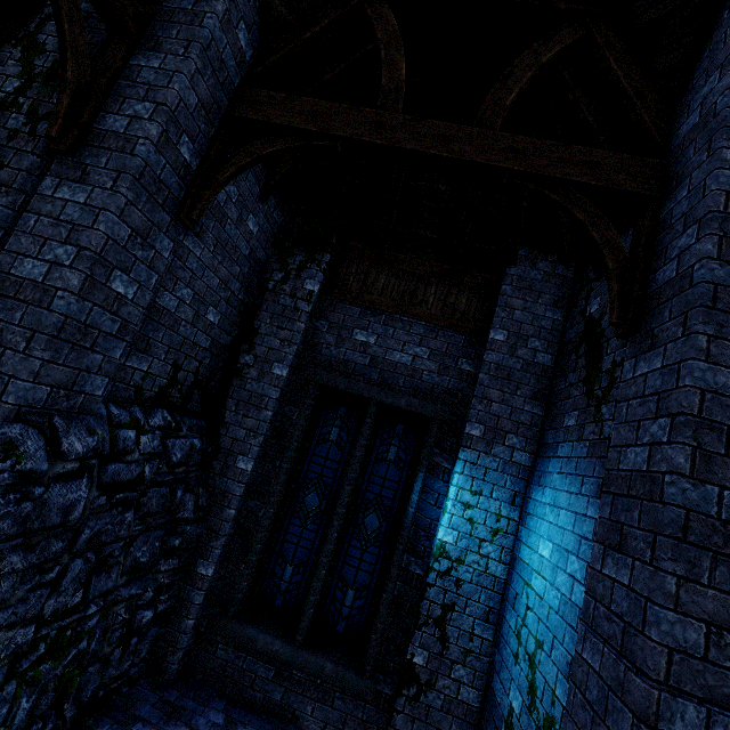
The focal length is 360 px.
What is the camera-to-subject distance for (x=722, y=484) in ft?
7.06

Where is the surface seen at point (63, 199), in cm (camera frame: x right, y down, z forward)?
(-256, -141, 310)

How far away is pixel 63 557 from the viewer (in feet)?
10.5

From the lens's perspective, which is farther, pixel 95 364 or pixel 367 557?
pixel 367 557

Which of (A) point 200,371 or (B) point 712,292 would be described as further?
(A) point 200,371

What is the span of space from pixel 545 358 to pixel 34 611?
20.6 ft

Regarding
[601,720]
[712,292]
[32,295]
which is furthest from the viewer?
[32,295]

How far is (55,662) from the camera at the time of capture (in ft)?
10.9

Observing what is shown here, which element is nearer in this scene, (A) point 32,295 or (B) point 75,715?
(A) point 32,295

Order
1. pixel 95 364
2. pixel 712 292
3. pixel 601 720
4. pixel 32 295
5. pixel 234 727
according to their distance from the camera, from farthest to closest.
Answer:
pixel 234 727 > pixel 95 364 > pixel 32 295 > pixel 712 292 > pixel 601 720

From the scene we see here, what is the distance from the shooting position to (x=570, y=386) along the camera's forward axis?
15.8 feet

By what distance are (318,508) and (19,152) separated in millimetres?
5418

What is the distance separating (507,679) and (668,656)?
9.89ft

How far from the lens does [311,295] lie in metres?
5.99

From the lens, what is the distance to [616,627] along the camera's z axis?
231 cm

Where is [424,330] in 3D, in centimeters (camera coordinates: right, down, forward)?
(98, -57, 597)

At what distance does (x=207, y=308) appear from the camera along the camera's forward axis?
5.11 metres

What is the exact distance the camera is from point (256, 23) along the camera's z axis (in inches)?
159

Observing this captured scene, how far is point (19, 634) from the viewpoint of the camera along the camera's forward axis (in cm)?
291

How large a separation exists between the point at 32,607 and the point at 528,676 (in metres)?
4.62

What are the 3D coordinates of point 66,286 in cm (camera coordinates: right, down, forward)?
(-236, -62, 288)

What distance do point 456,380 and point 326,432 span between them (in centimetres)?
228

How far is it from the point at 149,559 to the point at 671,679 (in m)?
5.09
